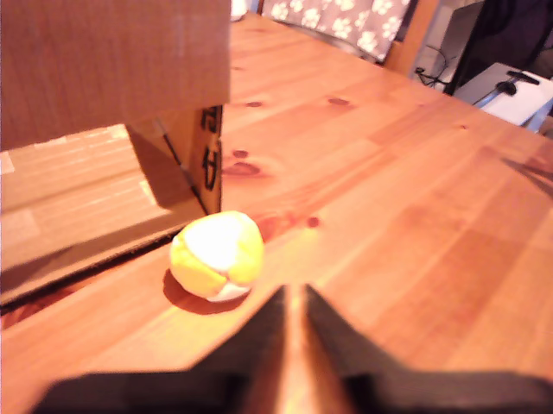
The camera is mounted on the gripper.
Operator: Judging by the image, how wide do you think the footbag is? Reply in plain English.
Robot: To grasp the footbag, the gripper must open about 5.8 cm.
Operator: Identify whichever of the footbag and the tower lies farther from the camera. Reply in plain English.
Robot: In this photo, of the footbag and the tower, the more distant one is the footbag.
